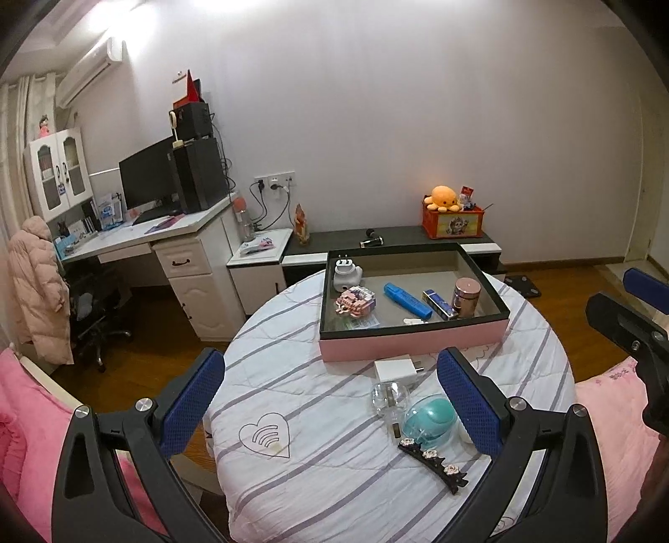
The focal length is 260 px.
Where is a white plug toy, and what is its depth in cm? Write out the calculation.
Location: (347, 276)
Opposite edges: (334, 274), (361, 277)
Apparent size = sqrt((361 - 334)^2 + (277 - 274)^2) = 27 px
Physical size ≈ 5.1 cm
Distance from the camera = focal length * physical size / apparent size = 260 * 5.1 / 27 = 49.1 cm
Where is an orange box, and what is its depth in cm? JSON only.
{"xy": [454, 217], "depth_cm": 124.1}
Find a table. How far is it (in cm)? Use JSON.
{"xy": [293, 401], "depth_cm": 29.8}
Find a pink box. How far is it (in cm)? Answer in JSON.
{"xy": [412, 345], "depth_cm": 33.0}
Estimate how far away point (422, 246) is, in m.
0.504
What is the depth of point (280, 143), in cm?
128.8
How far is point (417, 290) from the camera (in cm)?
46.3
